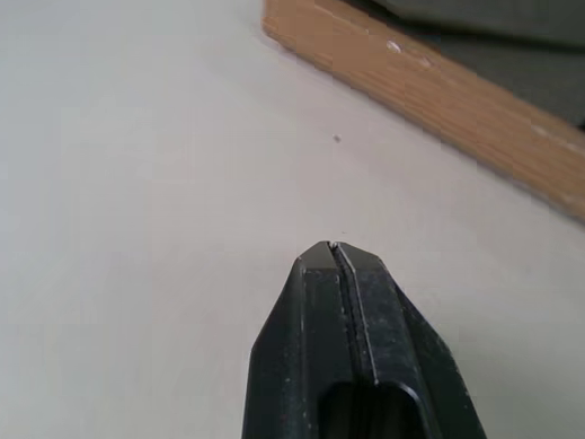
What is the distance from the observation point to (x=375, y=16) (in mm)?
155

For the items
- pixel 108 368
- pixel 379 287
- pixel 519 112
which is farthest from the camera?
pixel 519 112

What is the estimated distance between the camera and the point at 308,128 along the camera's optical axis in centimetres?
15.4

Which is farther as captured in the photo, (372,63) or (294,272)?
(372,63)

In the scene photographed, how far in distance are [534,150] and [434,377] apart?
0.350ft

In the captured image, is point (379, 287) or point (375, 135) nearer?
point (379, 287)

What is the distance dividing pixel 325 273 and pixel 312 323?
0.43 inches

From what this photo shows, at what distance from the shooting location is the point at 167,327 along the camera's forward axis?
112 mm

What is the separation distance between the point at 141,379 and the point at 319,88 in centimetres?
11.4

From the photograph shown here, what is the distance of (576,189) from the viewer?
13.6 centimetres

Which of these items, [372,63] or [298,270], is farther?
[372,63]

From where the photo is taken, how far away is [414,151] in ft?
0.50

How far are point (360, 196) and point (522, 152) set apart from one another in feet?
0.18

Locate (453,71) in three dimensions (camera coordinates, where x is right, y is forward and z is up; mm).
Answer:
(52, 143, 47)

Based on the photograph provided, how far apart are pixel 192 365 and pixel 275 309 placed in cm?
4.6

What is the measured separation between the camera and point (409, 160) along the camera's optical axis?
0.495 feet

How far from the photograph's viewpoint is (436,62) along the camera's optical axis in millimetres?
144

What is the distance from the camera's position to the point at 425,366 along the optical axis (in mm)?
62

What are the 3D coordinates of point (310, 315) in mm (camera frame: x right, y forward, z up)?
(3, 66, -14)

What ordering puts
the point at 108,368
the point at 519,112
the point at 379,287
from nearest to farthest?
the point at 379,287, the point at 108,368, the point at 519,112

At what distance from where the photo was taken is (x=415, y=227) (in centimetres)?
13.5

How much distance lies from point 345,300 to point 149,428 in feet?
0.20

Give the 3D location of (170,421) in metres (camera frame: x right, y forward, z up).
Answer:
(-0.028, 0.099, -0.046)
